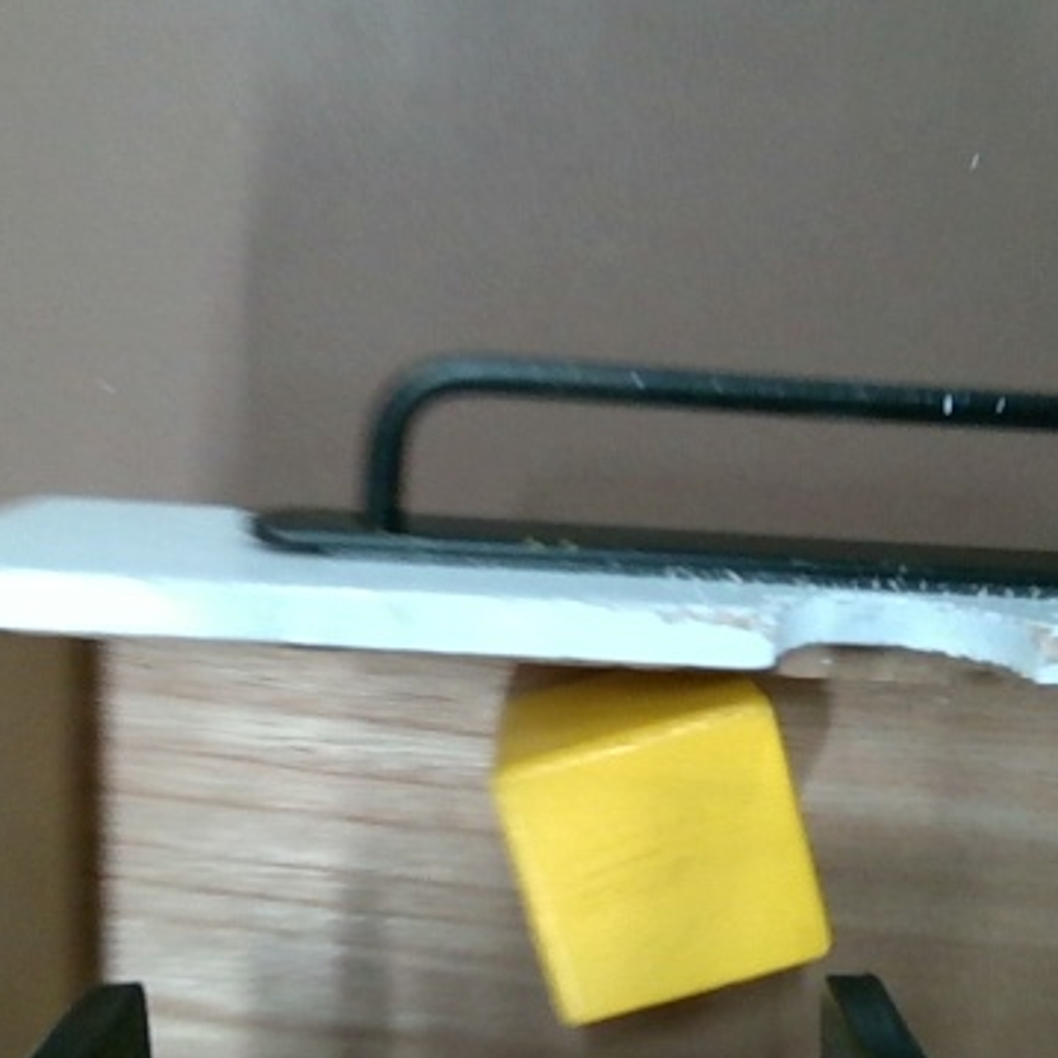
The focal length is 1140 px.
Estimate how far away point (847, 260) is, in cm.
34.6
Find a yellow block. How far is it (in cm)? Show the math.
Location: (643, 782)
Edges: (517, 868), (793, 793)
Apparent size = sqrt((793 - 517)**2 + (868 - 793)**2) = 286 px
True size ~ 4.9 cm
Depth = focal length * true size / apparent size = 1140 * 4.9 / 286 = 19.5 cm
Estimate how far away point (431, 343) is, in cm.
34.8
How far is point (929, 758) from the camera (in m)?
0.249
